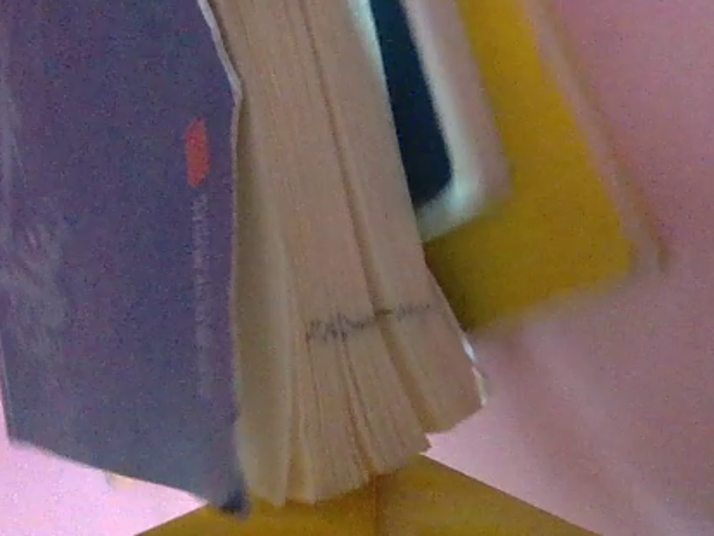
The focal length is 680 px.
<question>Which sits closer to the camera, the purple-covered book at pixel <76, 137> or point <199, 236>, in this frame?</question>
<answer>point <199, 236></answer>
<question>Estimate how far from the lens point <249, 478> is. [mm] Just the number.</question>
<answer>77</answer>
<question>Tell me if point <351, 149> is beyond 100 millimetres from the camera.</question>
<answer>no</answer>
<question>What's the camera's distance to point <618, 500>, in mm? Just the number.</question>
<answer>104</answer>
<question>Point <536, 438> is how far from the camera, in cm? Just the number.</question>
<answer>11.1</answer>
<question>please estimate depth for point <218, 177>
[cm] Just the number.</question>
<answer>7.5</answer>
